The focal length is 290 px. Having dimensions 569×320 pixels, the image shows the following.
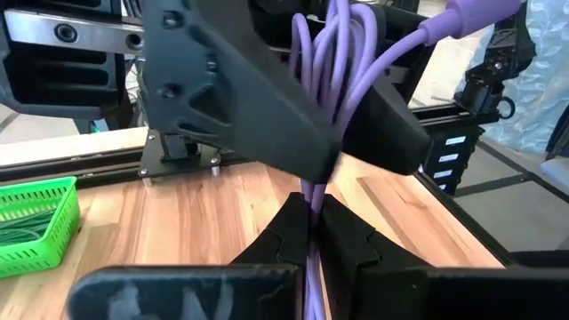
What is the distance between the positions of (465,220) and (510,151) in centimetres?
230.4

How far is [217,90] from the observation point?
88 mm

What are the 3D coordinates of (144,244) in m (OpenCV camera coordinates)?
(-0.180, 0.103, 0.363)

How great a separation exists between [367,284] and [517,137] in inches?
109.16

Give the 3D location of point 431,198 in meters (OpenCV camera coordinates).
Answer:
(0.216, 0.054, 0.427)

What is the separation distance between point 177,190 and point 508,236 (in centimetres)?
173.3

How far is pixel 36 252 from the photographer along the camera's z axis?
31.1cm

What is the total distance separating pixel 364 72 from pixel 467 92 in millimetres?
651

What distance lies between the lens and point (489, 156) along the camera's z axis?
2.120 m

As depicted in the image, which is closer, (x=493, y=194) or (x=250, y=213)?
(x=250, y=213)

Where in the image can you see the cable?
(316, 209)

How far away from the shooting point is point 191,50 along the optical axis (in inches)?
3.67

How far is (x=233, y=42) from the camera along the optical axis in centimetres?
7.8

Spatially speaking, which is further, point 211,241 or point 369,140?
point 211,241

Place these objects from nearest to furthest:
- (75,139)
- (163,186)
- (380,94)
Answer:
(380,94), (163,186), (75,139)

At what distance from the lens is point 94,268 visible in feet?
1.100

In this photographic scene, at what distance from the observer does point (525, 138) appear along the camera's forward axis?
2.135 m

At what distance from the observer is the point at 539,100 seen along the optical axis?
78.93 inches
